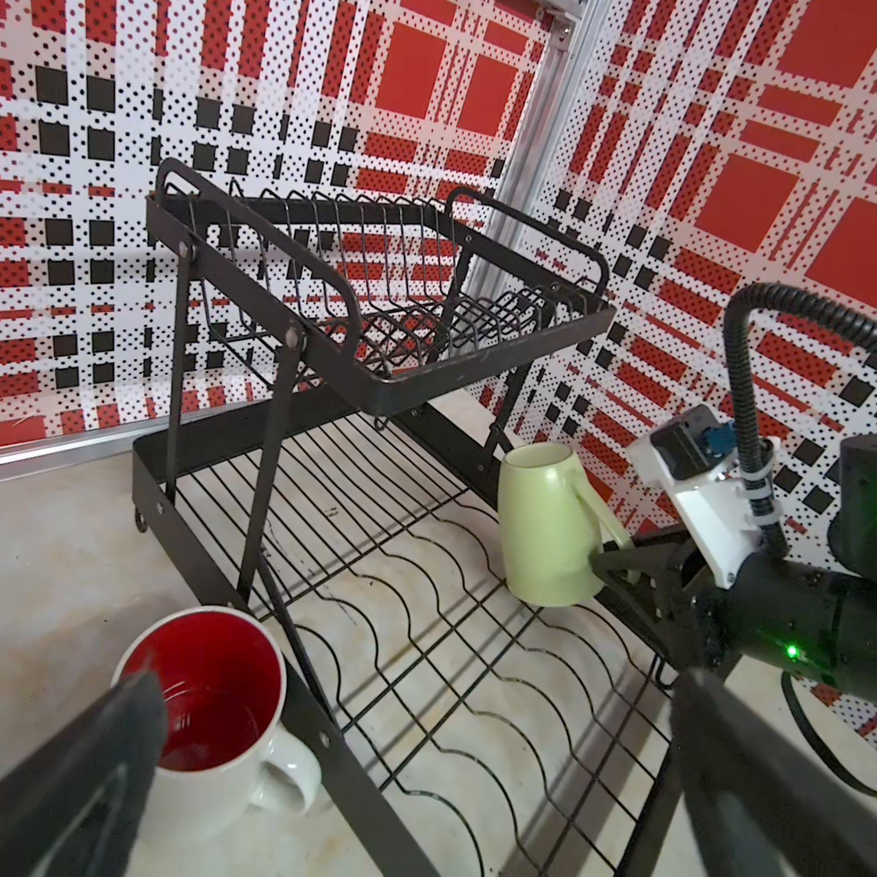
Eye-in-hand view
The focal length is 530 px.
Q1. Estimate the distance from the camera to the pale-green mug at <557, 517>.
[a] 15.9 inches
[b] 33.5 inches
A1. a

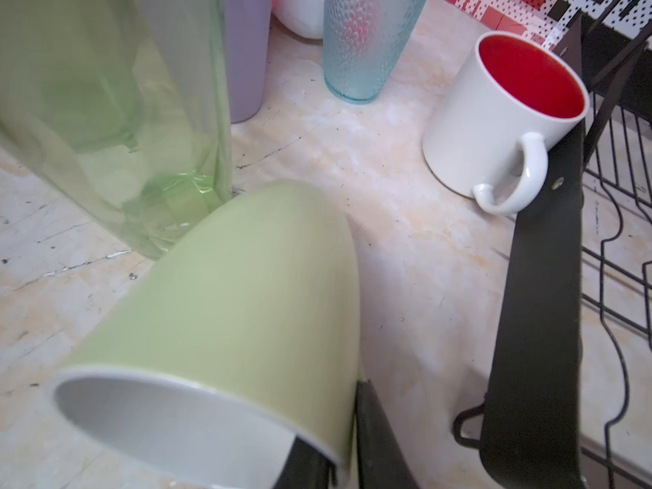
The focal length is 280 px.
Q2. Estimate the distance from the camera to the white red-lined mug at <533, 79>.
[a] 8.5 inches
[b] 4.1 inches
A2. a

